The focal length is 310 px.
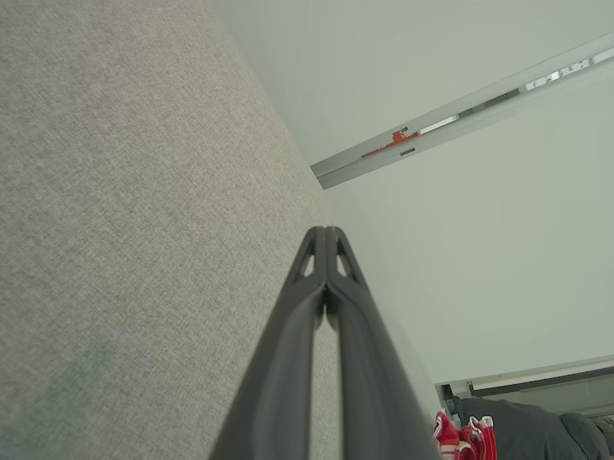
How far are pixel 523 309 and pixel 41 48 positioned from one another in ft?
3.828

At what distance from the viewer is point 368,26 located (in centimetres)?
58.6

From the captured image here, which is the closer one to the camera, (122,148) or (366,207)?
(122,148)

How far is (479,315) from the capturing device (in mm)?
976

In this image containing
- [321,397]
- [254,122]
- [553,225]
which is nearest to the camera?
[321,397]

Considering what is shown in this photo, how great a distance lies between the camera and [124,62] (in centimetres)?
20.2

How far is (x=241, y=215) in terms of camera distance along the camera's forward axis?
0.831ft

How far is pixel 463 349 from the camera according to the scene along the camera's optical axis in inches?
42.55

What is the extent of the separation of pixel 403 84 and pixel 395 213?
31.8cm

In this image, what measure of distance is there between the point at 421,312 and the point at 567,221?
47.9 centimetres

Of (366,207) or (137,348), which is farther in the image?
(366,207)

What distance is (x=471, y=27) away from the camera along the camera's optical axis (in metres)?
0.556

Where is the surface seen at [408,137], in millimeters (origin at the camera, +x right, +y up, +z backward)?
(232, 212, -698)

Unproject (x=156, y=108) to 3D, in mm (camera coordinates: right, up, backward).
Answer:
(-104, 84, -212)

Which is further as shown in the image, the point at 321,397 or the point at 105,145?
the point at 321,397

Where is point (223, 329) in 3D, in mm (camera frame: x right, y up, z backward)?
(-54, -64, -204)

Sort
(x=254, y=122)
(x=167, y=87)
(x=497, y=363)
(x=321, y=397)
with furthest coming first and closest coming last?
1. (x=497, y=363)
2. (x=254, y=122)
3. (x=321, y=397)
4. (x=167, y=87)

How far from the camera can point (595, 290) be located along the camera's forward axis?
846 mm

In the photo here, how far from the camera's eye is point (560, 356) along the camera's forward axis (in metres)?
1.023

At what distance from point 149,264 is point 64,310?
45mm

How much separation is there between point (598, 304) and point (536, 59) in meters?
0.755

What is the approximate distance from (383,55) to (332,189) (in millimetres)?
327

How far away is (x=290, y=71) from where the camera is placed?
0.658 meters
